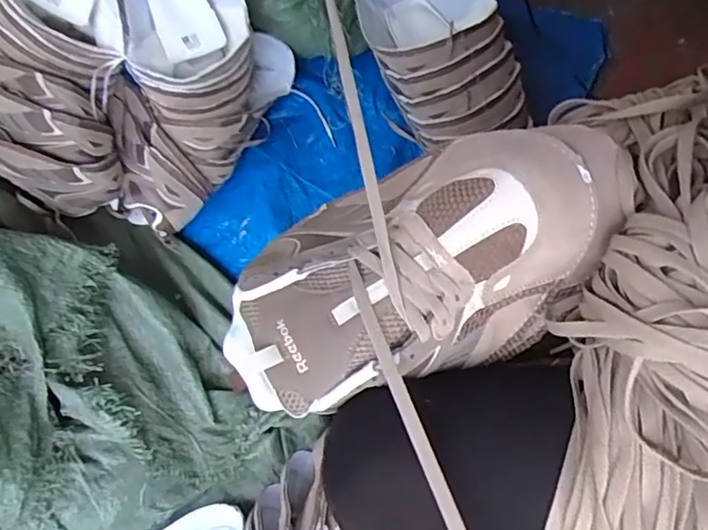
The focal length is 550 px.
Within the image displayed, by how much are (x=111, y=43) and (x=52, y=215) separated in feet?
0.836

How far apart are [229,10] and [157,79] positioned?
14.6 cm

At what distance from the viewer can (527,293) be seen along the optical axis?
32.5 centimetres

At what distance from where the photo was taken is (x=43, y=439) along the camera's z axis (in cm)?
66.6

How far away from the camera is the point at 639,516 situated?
0.874ft

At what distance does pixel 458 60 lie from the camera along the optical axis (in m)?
0.719

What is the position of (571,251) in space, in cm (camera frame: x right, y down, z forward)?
(11.9, -0.7, 30.1)

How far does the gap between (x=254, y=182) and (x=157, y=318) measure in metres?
0.280

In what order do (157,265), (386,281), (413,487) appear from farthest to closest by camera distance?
(157,265) > (413,487) > (386,281)

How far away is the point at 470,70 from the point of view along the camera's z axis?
722 mm

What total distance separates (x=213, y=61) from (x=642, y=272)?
743mm

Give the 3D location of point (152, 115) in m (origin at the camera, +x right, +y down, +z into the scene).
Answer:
(-0.305, -0.227, 0.832)

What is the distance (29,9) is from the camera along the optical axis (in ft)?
2.501

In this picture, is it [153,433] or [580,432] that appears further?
[153,433]

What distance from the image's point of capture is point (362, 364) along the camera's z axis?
318 mm

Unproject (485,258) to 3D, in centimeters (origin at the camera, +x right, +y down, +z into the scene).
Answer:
(7.4, -0.4, 30.9)

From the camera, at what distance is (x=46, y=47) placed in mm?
734

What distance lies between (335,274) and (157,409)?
544mm

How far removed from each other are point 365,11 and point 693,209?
64.6 centimetres

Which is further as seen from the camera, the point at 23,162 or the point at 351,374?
the point at 23,162

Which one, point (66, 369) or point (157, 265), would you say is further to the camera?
point (157, 265)

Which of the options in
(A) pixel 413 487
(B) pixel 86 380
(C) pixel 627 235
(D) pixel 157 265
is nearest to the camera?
(C) pixel 627 235

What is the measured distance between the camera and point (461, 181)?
1.011 ft
